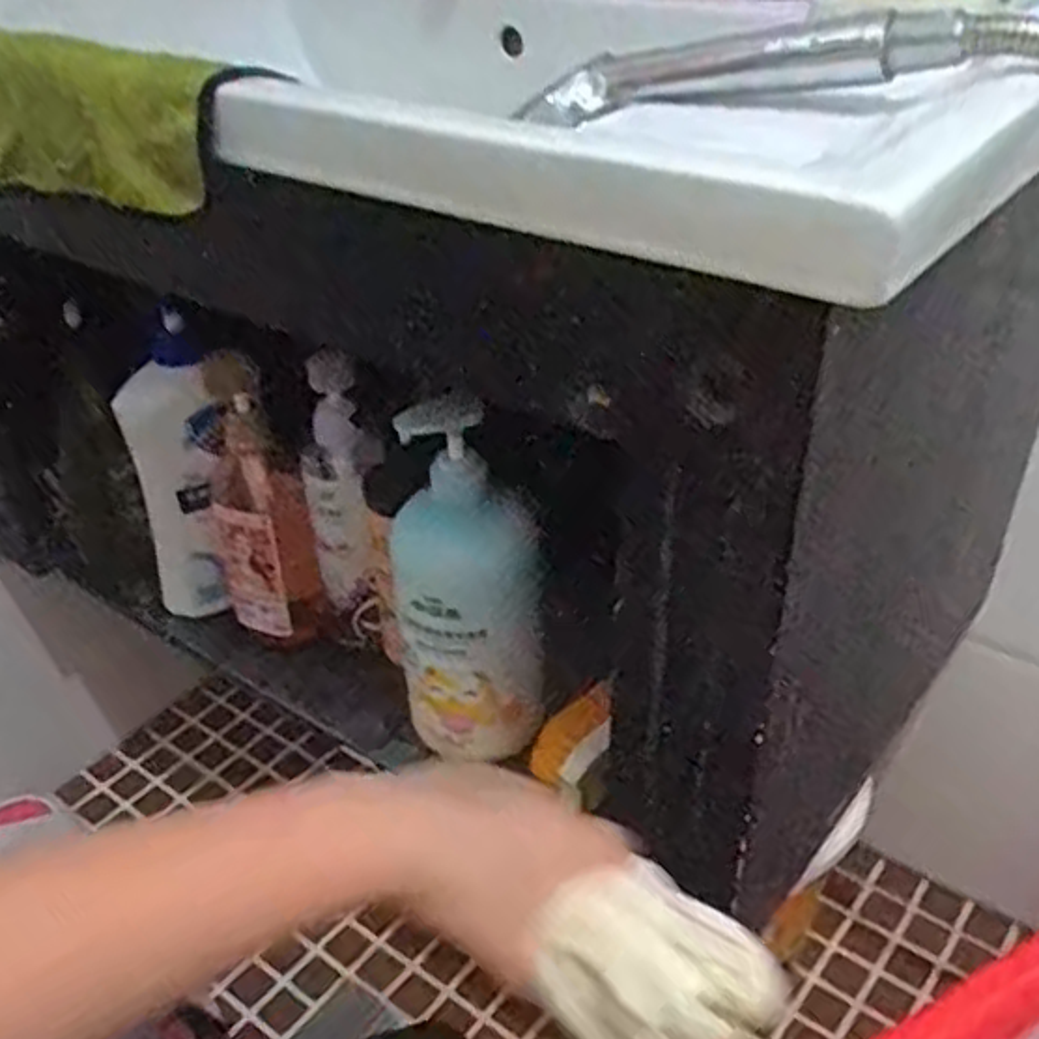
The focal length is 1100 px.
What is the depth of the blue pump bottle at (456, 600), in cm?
70.0
